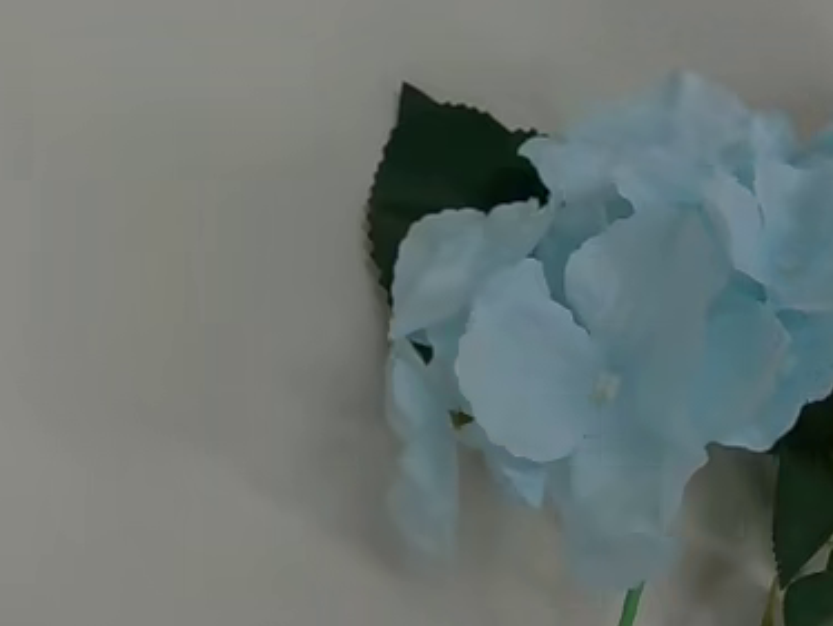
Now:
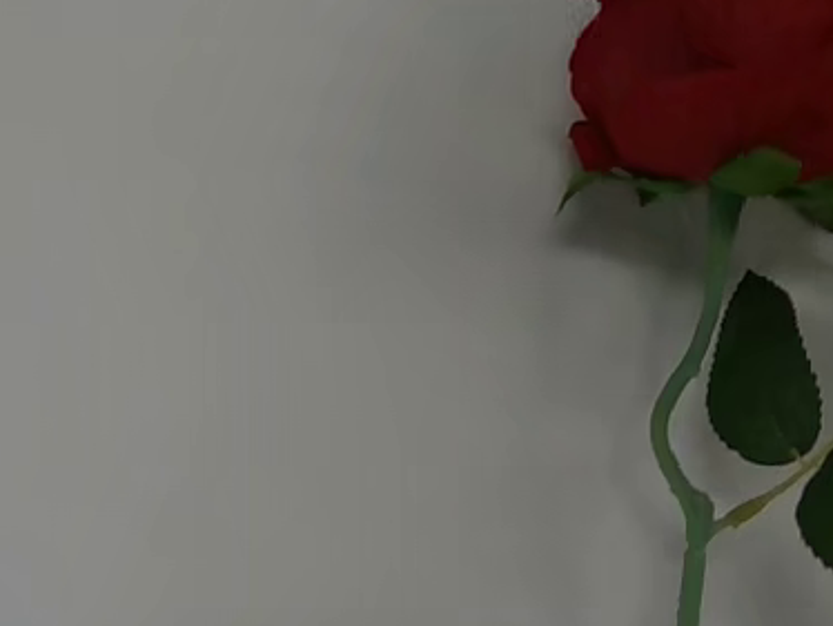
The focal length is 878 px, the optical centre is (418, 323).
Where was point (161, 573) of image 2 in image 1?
[121, 603]
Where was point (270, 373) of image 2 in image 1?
[286, 442]
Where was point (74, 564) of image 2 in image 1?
[40, 574]
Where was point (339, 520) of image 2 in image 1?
[302, 592]
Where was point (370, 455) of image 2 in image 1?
[349, 540]
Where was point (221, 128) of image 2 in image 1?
[319, 208]
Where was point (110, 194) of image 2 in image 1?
[198, 235]
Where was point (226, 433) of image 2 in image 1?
[228, 486]
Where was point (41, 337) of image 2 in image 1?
[85, 347]
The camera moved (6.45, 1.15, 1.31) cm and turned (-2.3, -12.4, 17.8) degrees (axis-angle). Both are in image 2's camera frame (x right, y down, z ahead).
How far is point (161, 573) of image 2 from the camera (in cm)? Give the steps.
Same point in image 1: (121, 603)
Lens distortion: small
With the camera's turn undone = (121, 603) rotated by (2.3, 12.4, -17.8) degrees = (409, 600)
Shift in x = 409 - 161 = 248 px
Pixels from centre = 409 - 418 = -9 px
Depth = (focal length × move right - pixels from centre × move ahead) / shift = (878 × 6.45 - (-9) × 1.31) / 248 = (5663.1 - (-11.79)) / 248 = 5674.89 / 248 = 22.9 cm
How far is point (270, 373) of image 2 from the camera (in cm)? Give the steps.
Same point in image 1: (286, 442)
Lens distortion: small
With the camera's turn undone = (286, 442) rotated by (2.3, 12.4, -17.8) degrees = (511, 411)
Shift in x = 511 - 270 = 241 px
Pixels from centre = 511 - 418 = 93 px
Depth = (focal length × move right - pixels from centre × move ahead) / shift = (878 × 6.45 - 93 × 1.31) / 241 = (5663.1 - 121.83) / 241 = 5541.27 / 241 = 23.0 cm
